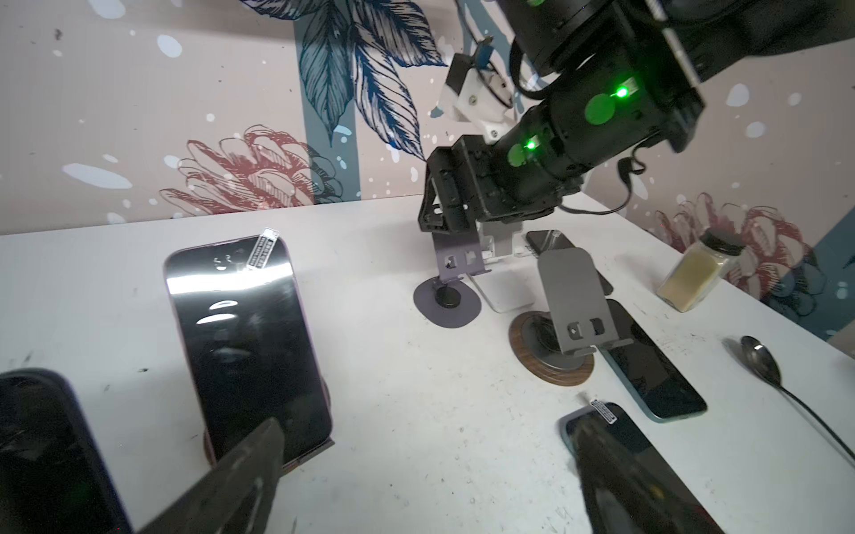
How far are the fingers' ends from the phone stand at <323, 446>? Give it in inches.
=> Approximately 6.1 inches
